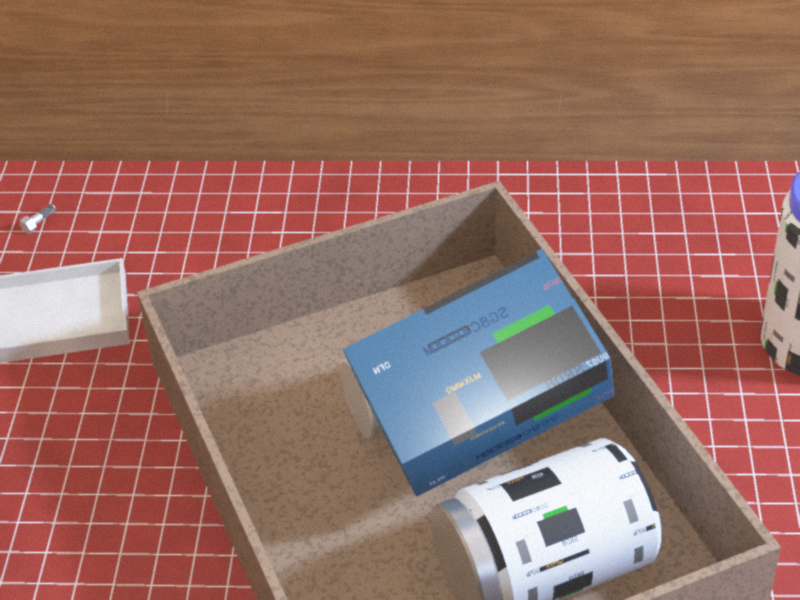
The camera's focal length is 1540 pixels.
Who's farther from the camera here, the bolt at 35,219 or the box at 481,371?
Answer: bolt
Which of these two is further from the camera: pixel 458,538, pixel 795,415?
Answer: pixel 795,415
Quick one: depth of the jar at 548,527 (m)? Digits only.
Answer: 0.964
which one is more distant pixel 772,139 or pixel 586,380
Answer: pixel 772,139
Camera-to-pixel 484,438 range (m)? Digits only.
Answer: 1.013
Estimate depth: pixel 328,269. Report lengths in m. Digits only.
Answer: 1.207
What distance is pixel 551,193 from the camera at (m)? Digits only.
Answer: 1.332
